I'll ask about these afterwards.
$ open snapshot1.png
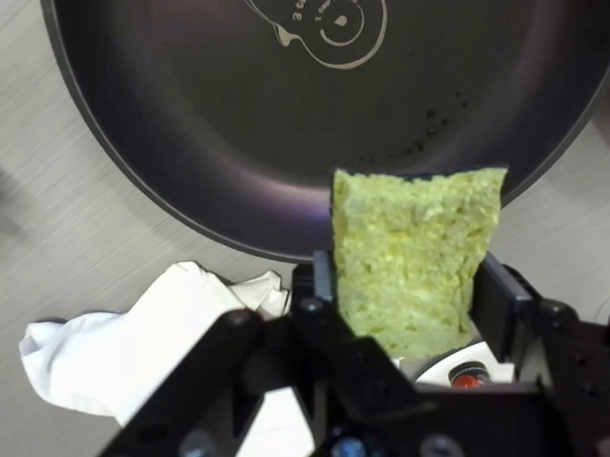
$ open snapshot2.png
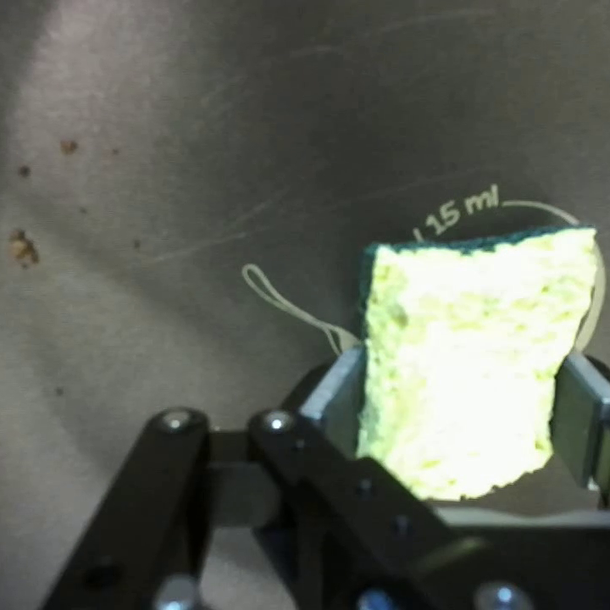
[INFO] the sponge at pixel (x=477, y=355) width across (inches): 2
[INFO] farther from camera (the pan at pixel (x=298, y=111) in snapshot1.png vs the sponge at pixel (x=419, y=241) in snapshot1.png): pan
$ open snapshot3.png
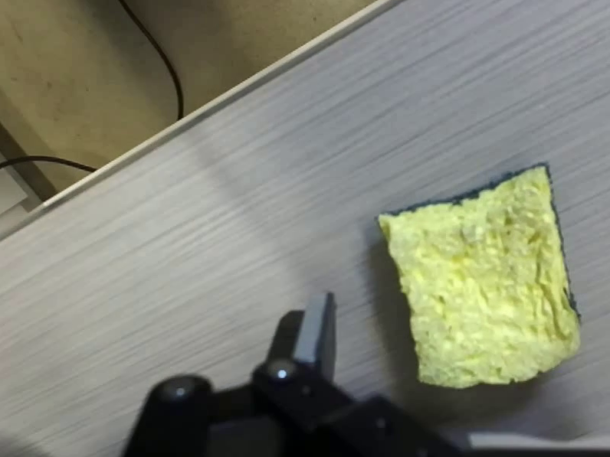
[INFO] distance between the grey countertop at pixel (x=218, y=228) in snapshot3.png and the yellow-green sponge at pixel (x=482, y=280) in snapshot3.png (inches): 3
